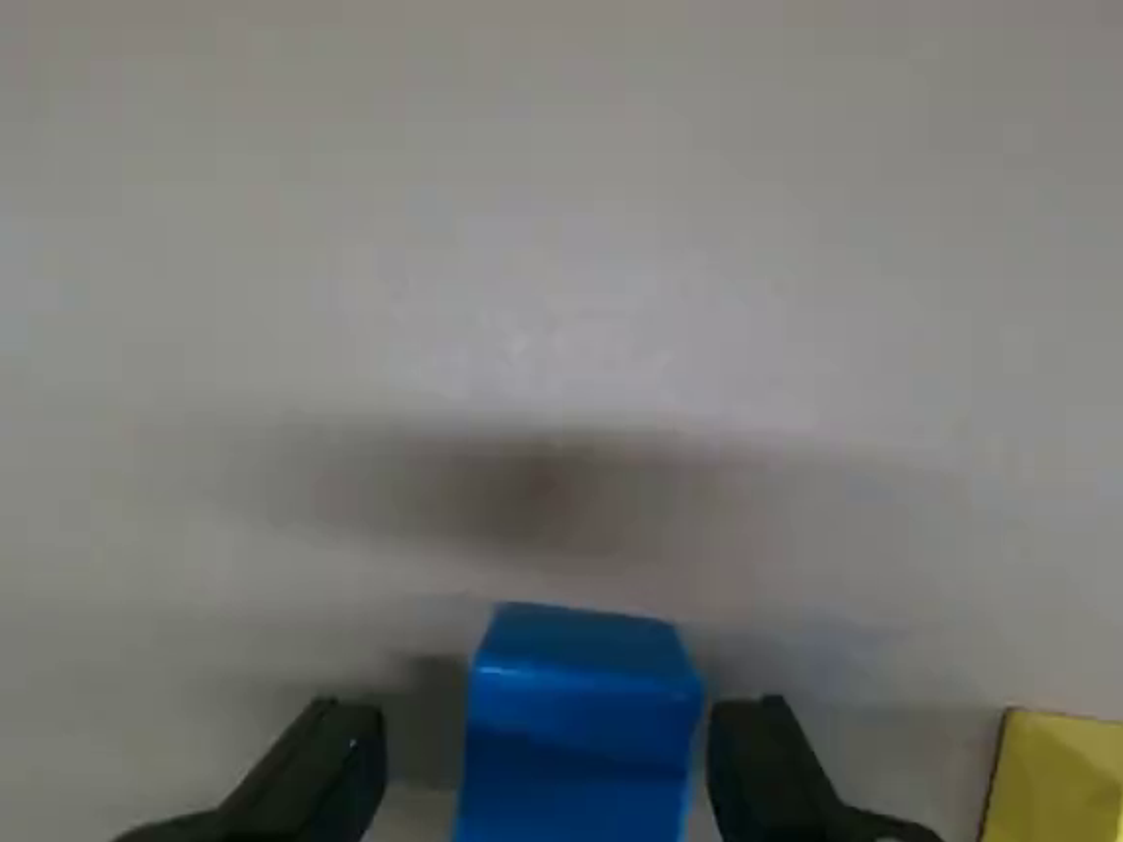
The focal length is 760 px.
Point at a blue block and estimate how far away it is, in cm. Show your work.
Position in the image: (577, 748)
Edges: (464, 736), (690, 762)
Size in pixels = √((690 − 464)² + (762 − 736)²) = 227 px
Actual size ≈ 4.7 cm
Depth = focal length × actual size ÷ size in pixels = 760 × 4.7 ÷ 227 = 15.7 cm
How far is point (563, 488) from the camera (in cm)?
20.1
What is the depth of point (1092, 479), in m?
0.206
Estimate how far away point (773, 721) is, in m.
0.129
